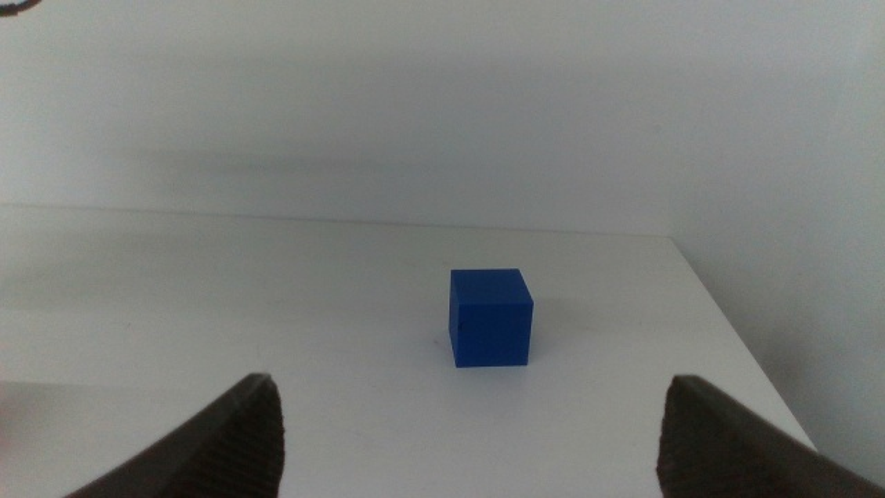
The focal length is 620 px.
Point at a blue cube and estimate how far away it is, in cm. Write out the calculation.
Location: (490, 299)
Endpoints: (490, 270), (492, 366)
Apparent size = √((492 − 490)² + (366 − 270)²) = 96 px
Real size ≈ 6.7 cm
Depth = focal length × real size / apparent size = 620 × 6.7 / 96 = 43.3 cm
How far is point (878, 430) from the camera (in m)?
0.51
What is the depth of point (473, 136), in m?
0.63
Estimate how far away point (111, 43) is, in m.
0.61
